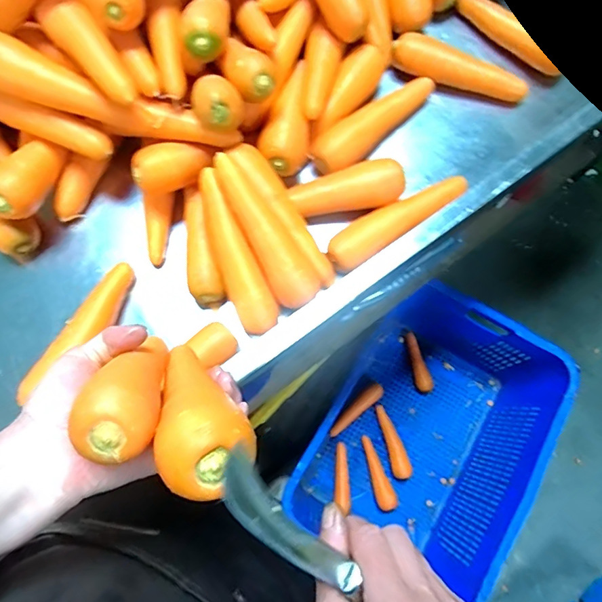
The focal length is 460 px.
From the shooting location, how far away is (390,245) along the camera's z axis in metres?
0.491

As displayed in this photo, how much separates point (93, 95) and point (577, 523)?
140.2 cm

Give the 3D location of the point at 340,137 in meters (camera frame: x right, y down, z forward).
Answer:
(0.044, -0.182, 0.513)

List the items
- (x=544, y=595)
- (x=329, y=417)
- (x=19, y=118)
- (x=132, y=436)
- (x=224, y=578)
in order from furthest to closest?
(x=544, y=595), (x=329, y=417), (x=19, y=118), (x=224, y=578), (x=132, y=436)

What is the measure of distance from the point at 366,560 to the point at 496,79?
554mm

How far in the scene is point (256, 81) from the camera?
1.421ft

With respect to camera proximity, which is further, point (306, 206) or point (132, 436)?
point (306, 206)

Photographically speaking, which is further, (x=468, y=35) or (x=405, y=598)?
(x=468, y=35)

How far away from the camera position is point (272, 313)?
1.537 feet

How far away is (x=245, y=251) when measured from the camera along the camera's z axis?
0.458 metres

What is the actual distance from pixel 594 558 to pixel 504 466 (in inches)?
16.75

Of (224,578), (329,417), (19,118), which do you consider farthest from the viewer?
(329,417)

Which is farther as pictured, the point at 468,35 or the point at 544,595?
the point at 544,595

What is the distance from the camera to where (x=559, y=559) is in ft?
3.807

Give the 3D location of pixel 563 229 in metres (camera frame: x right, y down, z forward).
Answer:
(0.796, -0.217, 1.400)

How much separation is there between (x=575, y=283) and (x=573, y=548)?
0.718 m

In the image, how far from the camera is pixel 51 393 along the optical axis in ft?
0.885

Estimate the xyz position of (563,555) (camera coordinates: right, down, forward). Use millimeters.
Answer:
(663, 644, 1165)

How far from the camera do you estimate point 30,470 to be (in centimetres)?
24.5

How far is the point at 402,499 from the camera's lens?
117.8cm

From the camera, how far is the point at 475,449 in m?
1.184

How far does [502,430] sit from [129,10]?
111.8 centimetres

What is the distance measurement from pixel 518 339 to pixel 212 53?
34.71 inches
